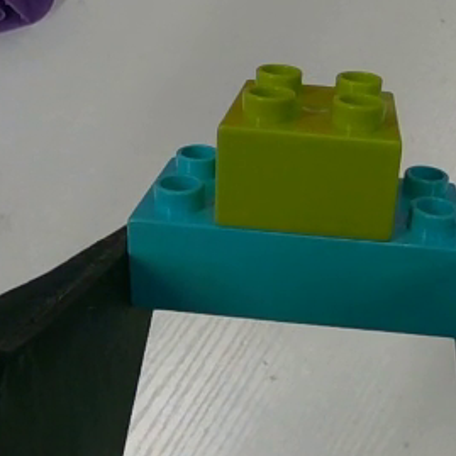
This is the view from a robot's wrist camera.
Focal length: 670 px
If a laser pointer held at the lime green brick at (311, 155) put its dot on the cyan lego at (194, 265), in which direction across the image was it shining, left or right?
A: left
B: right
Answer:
A
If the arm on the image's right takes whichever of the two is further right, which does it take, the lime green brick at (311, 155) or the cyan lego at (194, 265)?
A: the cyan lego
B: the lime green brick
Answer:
B
